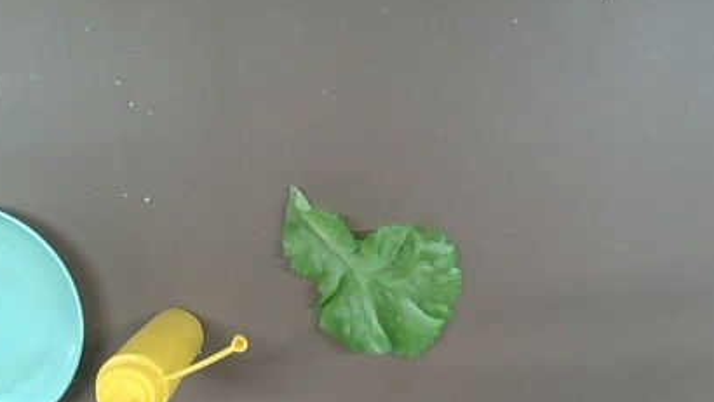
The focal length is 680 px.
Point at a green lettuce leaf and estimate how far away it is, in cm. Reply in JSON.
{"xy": [390, 284], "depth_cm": 55.6}
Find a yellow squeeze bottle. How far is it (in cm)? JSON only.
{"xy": [140, 376], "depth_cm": 42.2}
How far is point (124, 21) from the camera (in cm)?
53.0
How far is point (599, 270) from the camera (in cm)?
56.3
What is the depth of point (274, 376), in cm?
57.9
